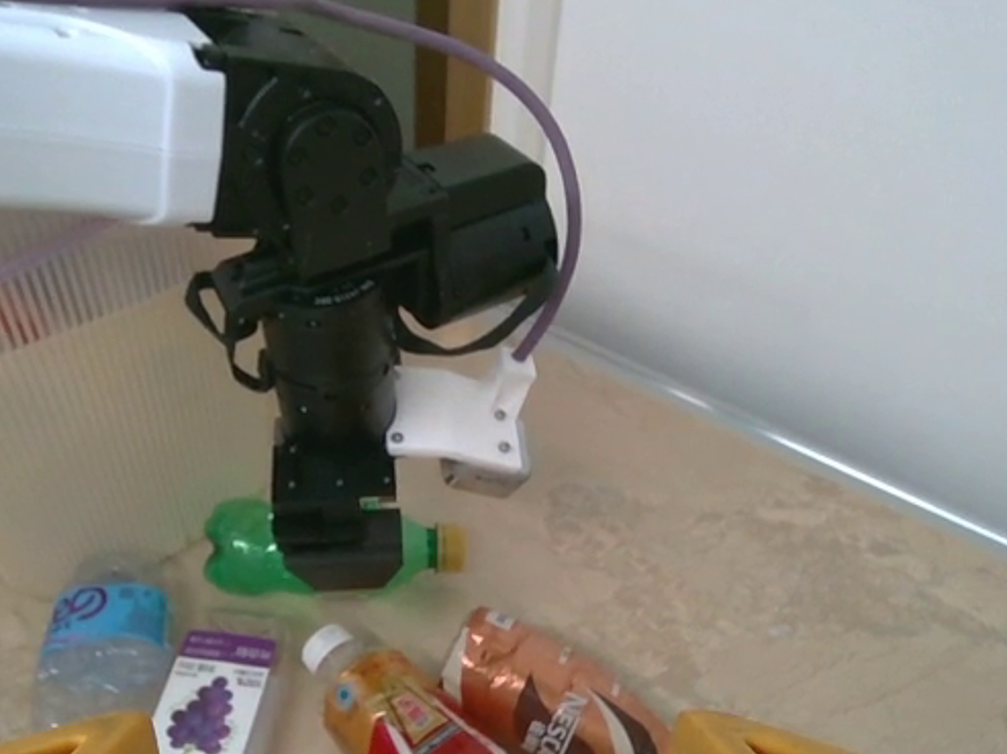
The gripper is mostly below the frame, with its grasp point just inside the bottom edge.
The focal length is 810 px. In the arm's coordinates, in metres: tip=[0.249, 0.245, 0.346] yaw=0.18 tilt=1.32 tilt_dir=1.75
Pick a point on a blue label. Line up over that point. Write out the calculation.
Blue label: at (92, 611)
Going straight down, the gripper lands: below the image
Offset right in the image ≈ -0.182 m
Offset up in the image ≈ 0.232 m
Image right, in the arm's axes = (cos(yaw), sin(yaw)) = (cos(0.18), sin(0.18)) = (0.984, 0.179)
Image up, in the arm's axes = (-sin(yaw), cos(yaw)) = (-0.179, 0.984)
Move = offset right × image right + offset up × image up = -0.182 × (0.984, 0.179) + 0.232 × (-0.179, 0.984) = (-0.221, 0.196) m
New position = tip + move = (0.249, 0.245) + (-0.221, 0.196) = (0.028, 0.441) m
Length of the move = √((-0.221)² + 0.196²) = 0.295 m
Already lined up (within 0.02 m)? 0.295 ≥ 0.02, so no
